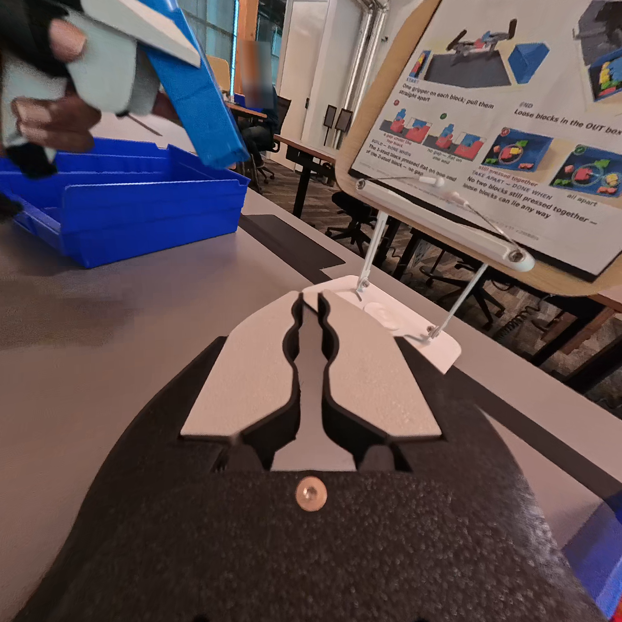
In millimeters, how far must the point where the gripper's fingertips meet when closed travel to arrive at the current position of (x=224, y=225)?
400

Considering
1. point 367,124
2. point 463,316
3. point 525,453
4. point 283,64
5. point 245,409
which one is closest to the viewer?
point 245,409

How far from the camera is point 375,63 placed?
13.852 feet

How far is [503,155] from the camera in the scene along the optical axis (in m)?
0.257

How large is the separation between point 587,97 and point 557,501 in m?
0.361

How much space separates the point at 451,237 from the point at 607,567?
25.7 centimetres

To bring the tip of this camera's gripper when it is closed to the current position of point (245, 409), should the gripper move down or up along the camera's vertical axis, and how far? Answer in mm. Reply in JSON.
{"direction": "down", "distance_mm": 35}

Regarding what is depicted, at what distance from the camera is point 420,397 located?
0.239 feet

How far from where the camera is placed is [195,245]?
0.439 meters

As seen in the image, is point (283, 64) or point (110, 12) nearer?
point (110, 12)

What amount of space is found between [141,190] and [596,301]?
5.616 feet

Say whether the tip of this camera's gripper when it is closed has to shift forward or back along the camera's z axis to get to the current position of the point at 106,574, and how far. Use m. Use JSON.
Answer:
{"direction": "back", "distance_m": 0.104}

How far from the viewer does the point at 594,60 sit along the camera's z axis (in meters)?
0.222

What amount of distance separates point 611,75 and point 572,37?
5.2cm

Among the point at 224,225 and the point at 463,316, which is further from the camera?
the point at 463,316

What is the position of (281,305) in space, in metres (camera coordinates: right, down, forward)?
(-0.013, -0.002, 0.113)

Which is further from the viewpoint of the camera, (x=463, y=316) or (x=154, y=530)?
(x=463, y=316)

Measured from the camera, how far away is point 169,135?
80.6cm

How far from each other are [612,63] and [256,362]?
0.372m

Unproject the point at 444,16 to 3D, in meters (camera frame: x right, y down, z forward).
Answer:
(0.148, -0.328, 0.291)

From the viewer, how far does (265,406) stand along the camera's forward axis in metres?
0.070

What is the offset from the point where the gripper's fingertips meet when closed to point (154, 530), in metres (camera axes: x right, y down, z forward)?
(-0.027, 0.046, -0.099)

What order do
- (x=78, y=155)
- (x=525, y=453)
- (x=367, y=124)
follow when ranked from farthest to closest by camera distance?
(x=78, y=155) > (x=367, y=124) > (x=525, y=453)

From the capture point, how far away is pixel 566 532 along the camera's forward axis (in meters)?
0.222

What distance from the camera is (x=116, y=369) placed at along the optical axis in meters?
0.229

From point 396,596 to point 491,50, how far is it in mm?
417

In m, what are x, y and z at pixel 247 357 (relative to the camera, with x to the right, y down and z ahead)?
(-0.021, 0.015, 0.086)
